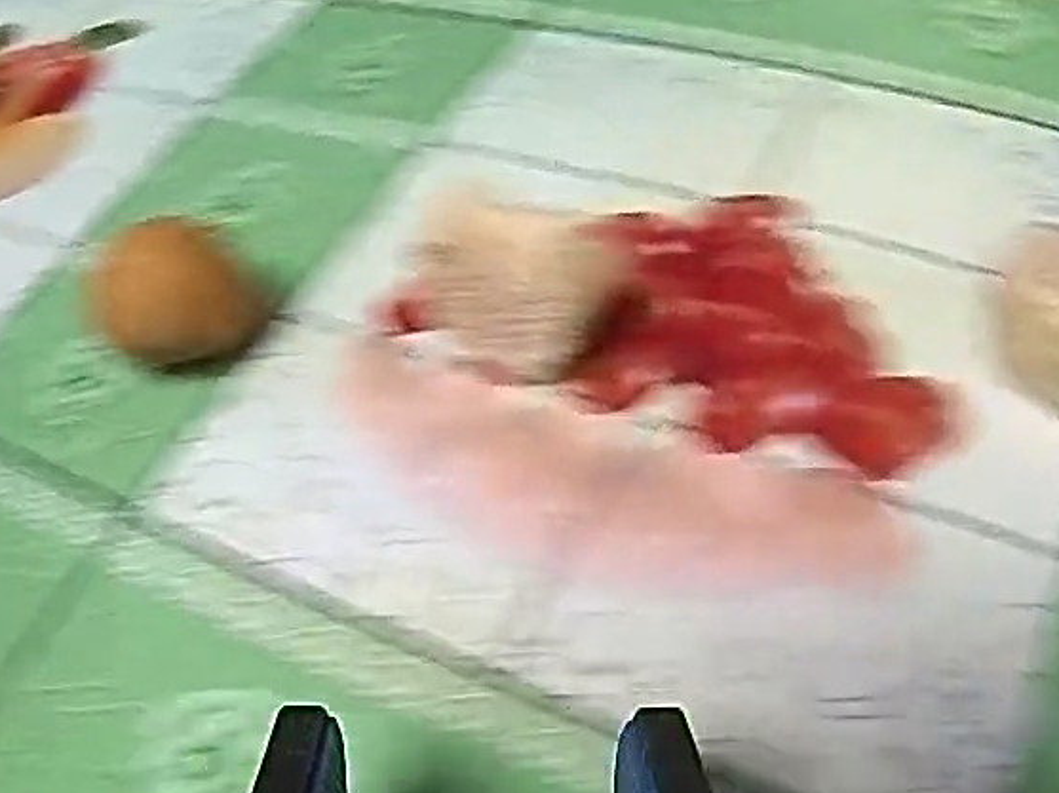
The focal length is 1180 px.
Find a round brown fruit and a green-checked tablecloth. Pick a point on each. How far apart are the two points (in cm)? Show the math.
Round brown fruit: at (177, 290), depth ≈ 18.7 cm
Green-checked tablecloth: at (111, 622), depth ≈ 17.1 cm
Difference across the image ≈ 5.3 cm
Depth difference = 18.7 - 17.1 = 1.6 cm
Total distance = √(difference across the image² + depth difference²) = √(5.3² + 1.6²) = 5.5 cm
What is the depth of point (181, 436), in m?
0.19
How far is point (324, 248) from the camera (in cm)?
21.5
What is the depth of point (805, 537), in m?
0.16
